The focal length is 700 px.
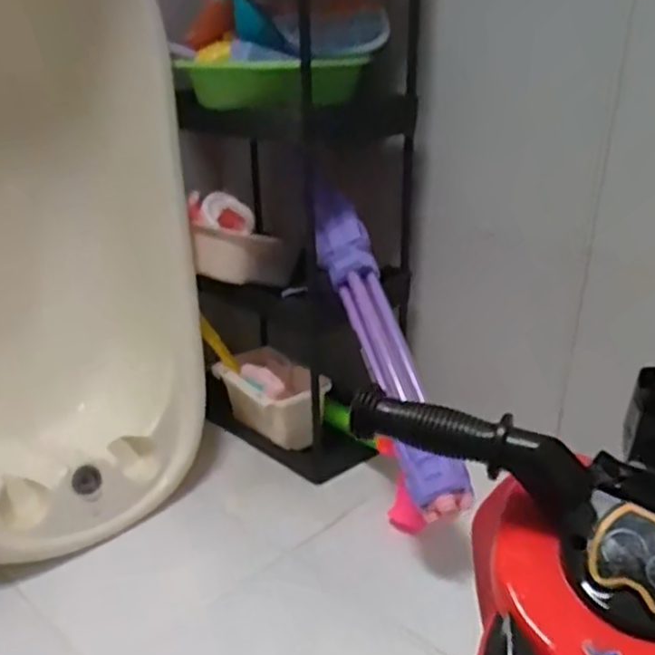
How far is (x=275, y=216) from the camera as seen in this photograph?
122.6 centimetres

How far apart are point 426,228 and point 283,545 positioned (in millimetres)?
734

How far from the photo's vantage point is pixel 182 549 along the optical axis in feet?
3.117

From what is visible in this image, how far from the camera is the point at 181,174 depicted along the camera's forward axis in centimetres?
115.9

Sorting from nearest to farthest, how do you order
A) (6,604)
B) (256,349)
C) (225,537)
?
1. (6,604)
2. (225,537)
3. (256,349)

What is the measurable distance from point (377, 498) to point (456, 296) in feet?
2.058

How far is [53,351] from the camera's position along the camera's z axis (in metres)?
1.316

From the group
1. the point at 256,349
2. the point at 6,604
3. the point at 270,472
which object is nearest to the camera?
the point at 6,604

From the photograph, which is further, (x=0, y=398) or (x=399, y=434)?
(x=0, y=398)

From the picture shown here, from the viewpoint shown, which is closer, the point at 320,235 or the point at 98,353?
the point at 320,235

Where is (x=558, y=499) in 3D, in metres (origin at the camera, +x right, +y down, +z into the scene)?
(0.131, 0.098, 0.390)

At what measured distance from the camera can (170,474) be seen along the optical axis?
1051mm

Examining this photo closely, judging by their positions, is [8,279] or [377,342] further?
[8,279]

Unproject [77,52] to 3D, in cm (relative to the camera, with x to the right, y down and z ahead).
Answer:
(-22.2, -24.1, 65.4)

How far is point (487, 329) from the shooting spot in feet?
5.131

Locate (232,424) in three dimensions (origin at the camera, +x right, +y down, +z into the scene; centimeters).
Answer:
(-15.9, 16.5, 116.8)

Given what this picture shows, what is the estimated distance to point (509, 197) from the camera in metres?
1.350

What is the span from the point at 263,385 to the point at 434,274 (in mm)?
532

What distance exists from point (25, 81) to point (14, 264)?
1.455ft

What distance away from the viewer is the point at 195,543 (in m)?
0.961

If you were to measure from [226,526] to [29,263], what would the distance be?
557 millimetres

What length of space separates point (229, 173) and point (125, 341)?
0.387 m

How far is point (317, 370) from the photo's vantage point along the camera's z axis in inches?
42.13
